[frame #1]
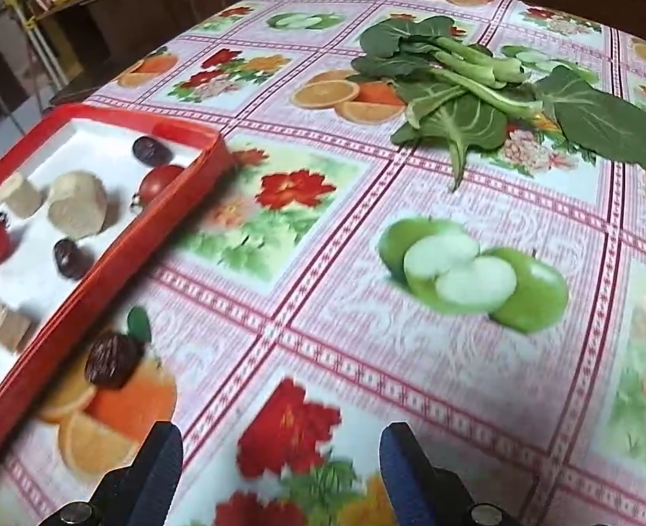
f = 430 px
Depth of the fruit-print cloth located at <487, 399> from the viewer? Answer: Roughly 14.0 centimetres.
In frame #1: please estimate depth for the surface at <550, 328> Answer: The surface at <550, 328> sits about 15.3 centimetres away.
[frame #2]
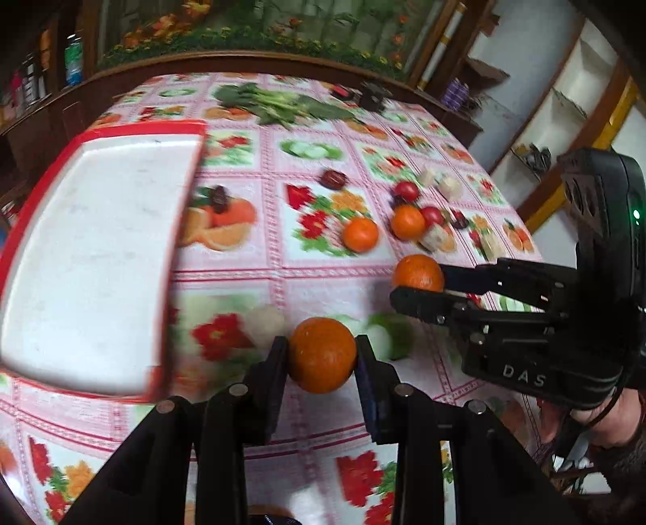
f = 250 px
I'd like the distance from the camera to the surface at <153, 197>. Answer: 18.9 centimetres.
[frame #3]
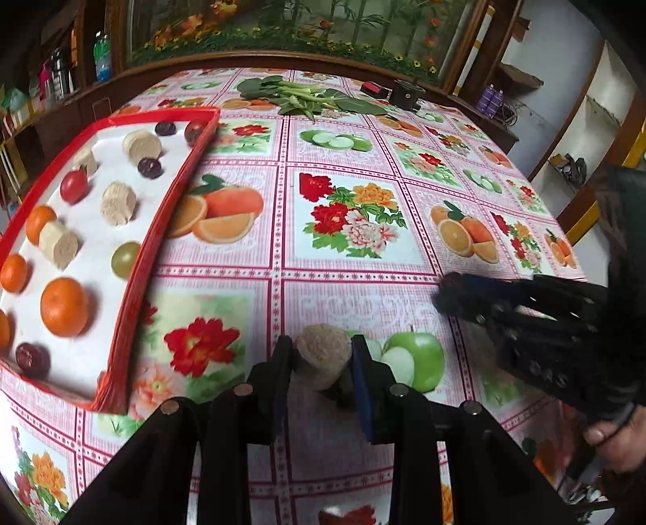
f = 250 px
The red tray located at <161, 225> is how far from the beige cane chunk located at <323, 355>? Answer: Approximately 12.3 centimetres.
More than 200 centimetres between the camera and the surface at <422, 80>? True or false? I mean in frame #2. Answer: false
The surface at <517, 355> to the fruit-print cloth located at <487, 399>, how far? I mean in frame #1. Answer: Looks like 2.2 centimetres.
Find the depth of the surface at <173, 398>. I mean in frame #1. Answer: Close to 15.8 centimetres.
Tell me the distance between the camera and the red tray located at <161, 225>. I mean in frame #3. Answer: 13.1 centimetres, roughly.
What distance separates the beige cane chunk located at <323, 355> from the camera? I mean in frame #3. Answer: 10.3 centimetres from the camera.
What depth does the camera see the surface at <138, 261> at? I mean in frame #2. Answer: The camera is 15.5 centimetres from the surface at <138, 261>.
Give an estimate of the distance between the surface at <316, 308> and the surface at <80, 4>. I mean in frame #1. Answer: 170.5 centimetres
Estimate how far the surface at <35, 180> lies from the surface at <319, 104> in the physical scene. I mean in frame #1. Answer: 23.0 centimetres or so.
